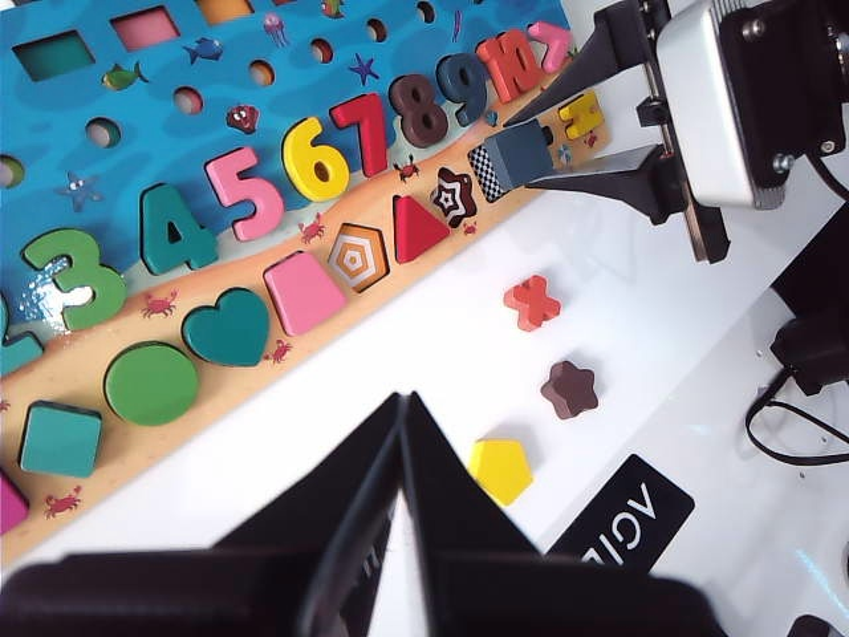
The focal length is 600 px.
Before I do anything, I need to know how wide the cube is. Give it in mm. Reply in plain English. About 35 millimeters.
